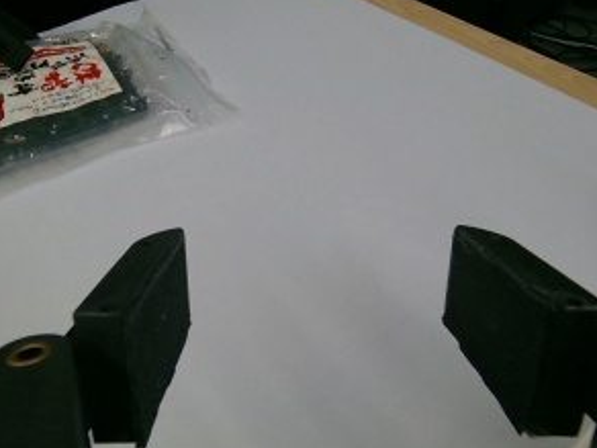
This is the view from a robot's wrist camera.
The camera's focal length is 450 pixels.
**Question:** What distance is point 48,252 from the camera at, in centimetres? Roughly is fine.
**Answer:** 27

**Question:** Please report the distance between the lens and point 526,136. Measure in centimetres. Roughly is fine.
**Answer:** 34

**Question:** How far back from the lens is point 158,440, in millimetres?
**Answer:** 202

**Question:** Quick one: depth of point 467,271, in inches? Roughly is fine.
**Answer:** 4

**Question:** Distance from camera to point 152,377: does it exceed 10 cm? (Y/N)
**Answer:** N

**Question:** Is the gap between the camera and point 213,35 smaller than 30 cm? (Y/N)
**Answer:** N

